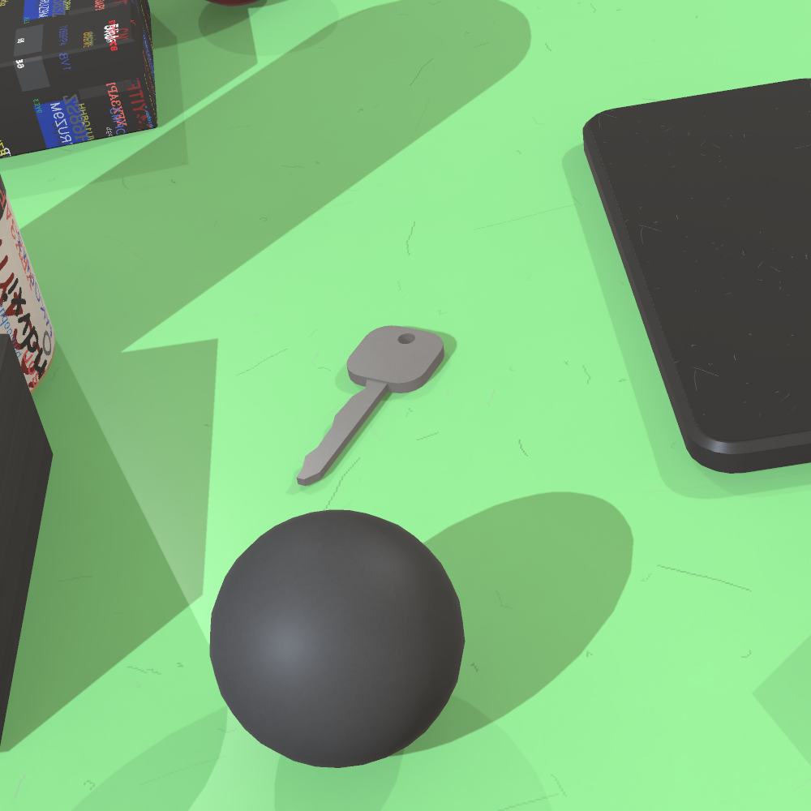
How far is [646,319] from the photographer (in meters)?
0.347

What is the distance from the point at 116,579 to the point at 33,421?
0.043 meters

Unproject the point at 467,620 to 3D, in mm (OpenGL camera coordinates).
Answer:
(12, -40, -292)

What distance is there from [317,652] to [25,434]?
11.1cm

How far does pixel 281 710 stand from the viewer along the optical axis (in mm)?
247

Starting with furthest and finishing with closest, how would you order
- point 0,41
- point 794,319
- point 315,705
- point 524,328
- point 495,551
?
1. point 0,41
2. point 524,328
3. point 794,319
4. point 495,551
5. point 315,705

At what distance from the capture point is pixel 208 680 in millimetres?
290

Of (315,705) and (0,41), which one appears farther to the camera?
(0,41)

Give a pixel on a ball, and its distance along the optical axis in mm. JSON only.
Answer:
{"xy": [336, 638], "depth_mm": 243}

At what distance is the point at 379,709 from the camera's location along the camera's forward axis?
24.6cm

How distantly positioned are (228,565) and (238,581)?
59mm

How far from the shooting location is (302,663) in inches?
9.59

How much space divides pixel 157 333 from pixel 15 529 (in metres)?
0.082

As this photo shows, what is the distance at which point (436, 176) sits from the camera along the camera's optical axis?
418 millimetres

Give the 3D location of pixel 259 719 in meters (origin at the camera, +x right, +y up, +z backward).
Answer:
(-0.023, -0.050, -0.250)

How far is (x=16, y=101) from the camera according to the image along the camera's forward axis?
1.469 feet

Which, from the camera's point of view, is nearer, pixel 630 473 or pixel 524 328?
pixel 630 473

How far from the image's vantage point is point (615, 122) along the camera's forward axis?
411mm
